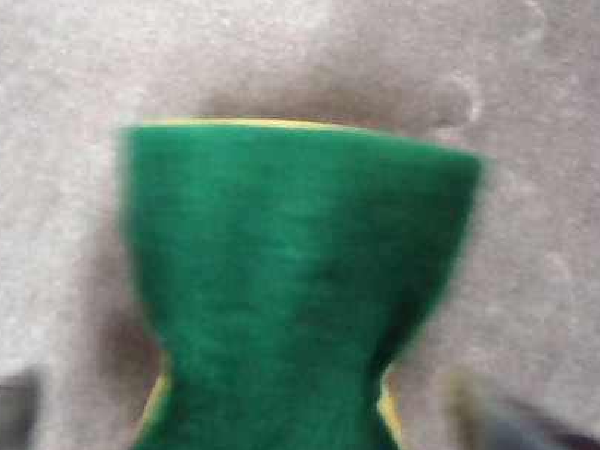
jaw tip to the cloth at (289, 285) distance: 2.8 centimetres
